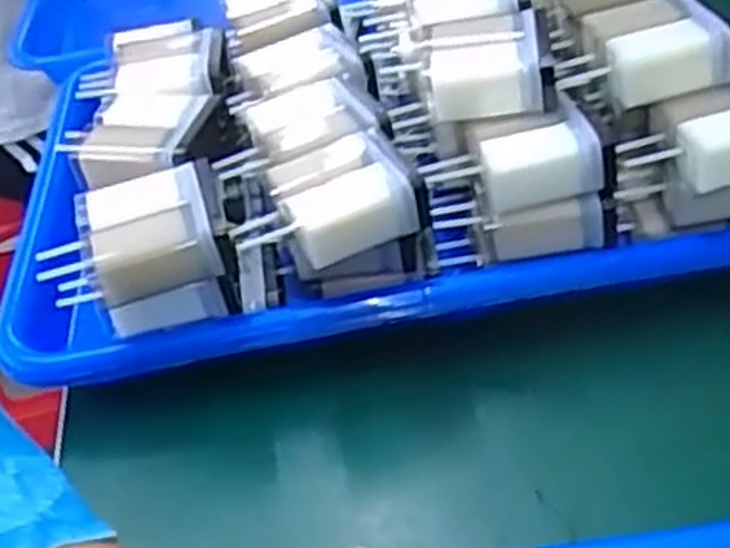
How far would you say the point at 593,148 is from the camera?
35.2cm

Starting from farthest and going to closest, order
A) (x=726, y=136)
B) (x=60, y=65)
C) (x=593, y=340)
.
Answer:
(x=60, y=65), (x=593, y=340), (x=726, y=136)

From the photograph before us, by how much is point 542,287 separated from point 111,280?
154 millimetres

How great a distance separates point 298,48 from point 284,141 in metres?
0.071

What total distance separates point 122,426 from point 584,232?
19.2cm

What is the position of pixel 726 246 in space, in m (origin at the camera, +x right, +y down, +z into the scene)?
(0.136, -0.010, 0.364)

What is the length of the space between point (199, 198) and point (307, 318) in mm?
59

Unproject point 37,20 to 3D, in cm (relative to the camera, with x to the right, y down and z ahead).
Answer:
(-22.8, -17.7, 69.9)

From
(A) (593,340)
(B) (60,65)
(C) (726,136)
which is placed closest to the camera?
(C) (726,136)

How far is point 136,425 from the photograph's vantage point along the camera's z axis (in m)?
0.385

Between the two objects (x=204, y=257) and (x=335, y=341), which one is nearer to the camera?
(x=204, y=257)

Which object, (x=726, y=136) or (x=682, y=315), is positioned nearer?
(x=726, y=136)

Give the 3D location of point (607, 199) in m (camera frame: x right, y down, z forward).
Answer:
(0.090, -0.028, 0.361)

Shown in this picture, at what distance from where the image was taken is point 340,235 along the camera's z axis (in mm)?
341

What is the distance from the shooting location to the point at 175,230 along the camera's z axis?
0.351m

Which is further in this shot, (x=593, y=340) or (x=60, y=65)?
(x=60, y=65)

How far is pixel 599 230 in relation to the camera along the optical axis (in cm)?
36.7

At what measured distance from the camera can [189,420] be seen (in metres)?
0.383

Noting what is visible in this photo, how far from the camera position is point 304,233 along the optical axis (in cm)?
33.4

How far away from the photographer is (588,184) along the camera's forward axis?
356mm

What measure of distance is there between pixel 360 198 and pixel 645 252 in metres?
0.111

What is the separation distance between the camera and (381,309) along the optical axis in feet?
1.200

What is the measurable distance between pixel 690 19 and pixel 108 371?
25.3cm
